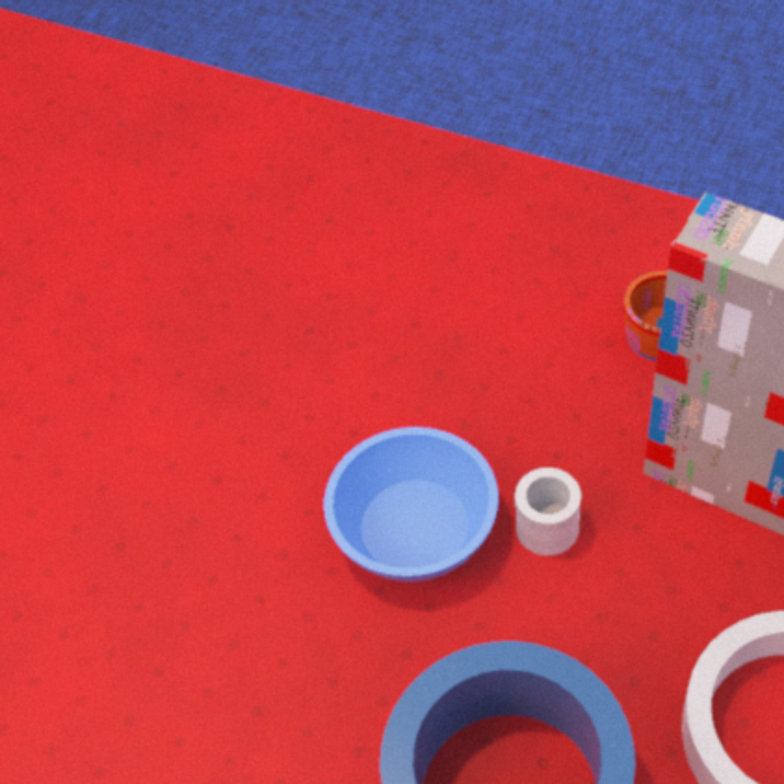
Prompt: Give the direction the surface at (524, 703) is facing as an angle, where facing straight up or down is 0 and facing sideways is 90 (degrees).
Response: 90

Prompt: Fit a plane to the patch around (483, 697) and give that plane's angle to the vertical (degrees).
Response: 0

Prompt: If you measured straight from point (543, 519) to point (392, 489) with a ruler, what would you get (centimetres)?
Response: 8.5

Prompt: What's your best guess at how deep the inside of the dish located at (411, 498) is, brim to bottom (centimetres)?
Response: 2.5

